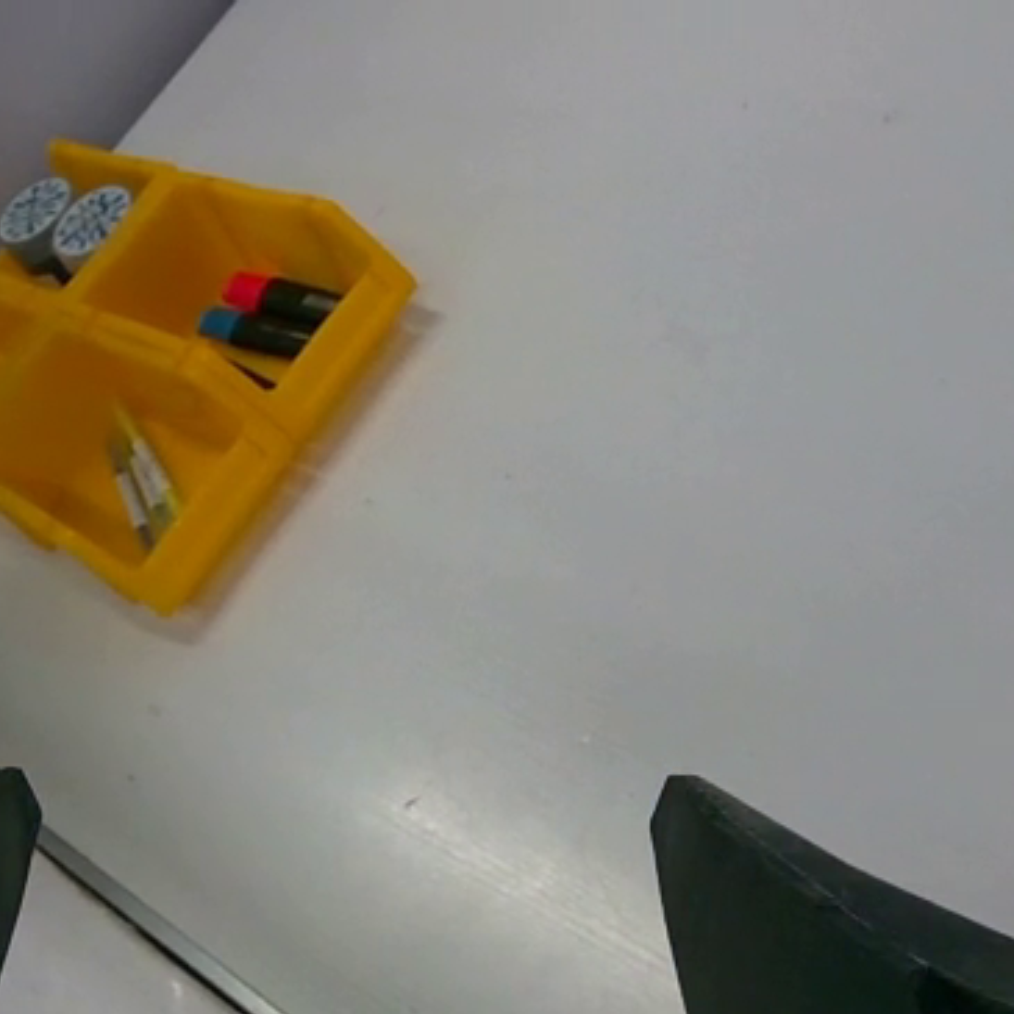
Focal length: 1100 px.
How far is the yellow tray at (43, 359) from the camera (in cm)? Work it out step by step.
Physical span ~ 24.2 cm
Edges: (3, 515), (250, 186)
Span in the image = sqrt((250 - 3)**2 + (515 - 186)**2) = 411 px
Depth = focal length * physical span / span in the image = 1100 * 24.2 / 411 = 64.8 cm
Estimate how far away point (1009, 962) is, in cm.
8.5
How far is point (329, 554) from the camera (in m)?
0.588
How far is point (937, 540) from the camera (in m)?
0.458
